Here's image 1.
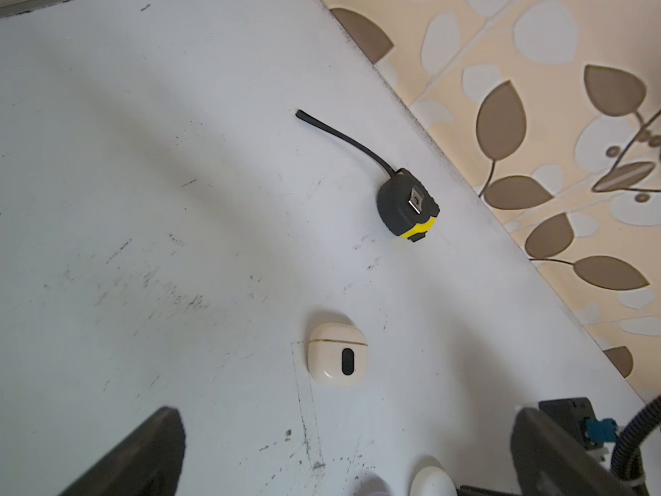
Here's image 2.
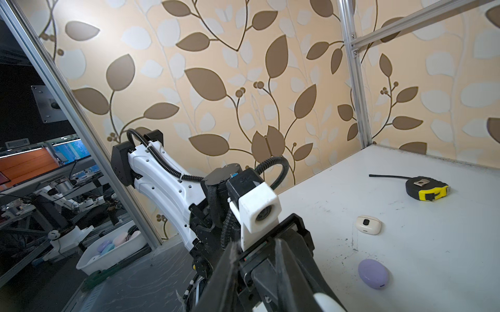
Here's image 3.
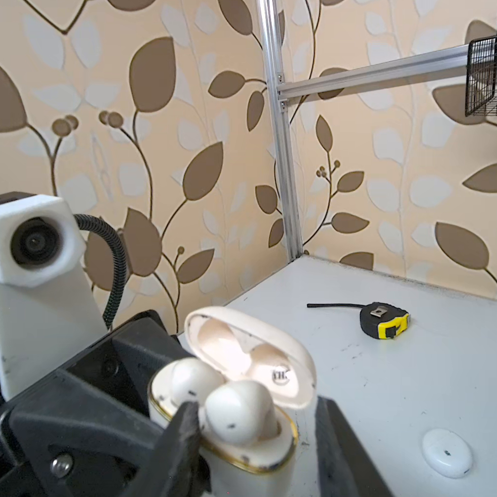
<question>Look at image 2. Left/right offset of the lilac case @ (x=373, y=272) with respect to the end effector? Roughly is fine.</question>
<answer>Roughly 23 centimetres to the right.</answer>
